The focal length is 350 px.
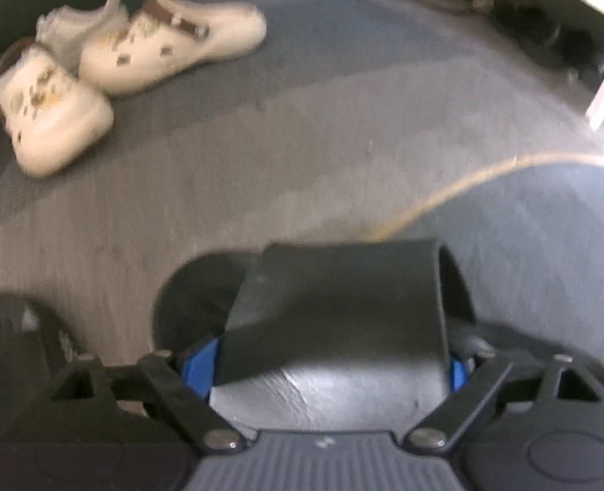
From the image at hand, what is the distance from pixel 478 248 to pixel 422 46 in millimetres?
366

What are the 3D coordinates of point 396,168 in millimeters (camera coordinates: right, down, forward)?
(81, -67, 292)

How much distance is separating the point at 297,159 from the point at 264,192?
1.81 inches

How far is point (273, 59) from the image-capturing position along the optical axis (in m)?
0.403

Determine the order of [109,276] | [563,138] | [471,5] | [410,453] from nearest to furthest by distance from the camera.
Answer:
[410,453]
[109,276]
[563,138]
[471,5]

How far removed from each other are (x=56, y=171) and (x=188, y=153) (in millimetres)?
160

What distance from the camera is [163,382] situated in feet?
0.257

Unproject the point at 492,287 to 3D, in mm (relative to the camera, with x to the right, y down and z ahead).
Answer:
(137, 30, 228)

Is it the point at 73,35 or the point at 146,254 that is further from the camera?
the point at 73,35

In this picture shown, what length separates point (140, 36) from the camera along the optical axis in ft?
1.116

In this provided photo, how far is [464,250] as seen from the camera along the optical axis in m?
0.245

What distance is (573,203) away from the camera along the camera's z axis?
0.275 metres

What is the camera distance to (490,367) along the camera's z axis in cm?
7.8

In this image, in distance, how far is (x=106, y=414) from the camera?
0.064m

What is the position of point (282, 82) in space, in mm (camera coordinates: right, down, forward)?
(-24, -184, 370)

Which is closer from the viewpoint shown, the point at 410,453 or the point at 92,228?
the point at 410,453

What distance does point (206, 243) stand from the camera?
0.251 metres

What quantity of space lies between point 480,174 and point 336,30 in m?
0.336

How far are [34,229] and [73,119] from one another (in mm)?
109

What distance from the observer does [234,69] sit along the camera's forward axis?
0.391 meters

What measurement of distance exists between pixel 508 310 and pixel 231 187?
23.3 centimetres

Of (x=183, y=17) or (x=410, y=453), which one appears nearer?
(x=410, y=453)

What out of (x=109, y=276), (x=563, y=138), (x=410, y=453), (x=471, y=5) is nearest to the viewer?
(x=410, y=453)
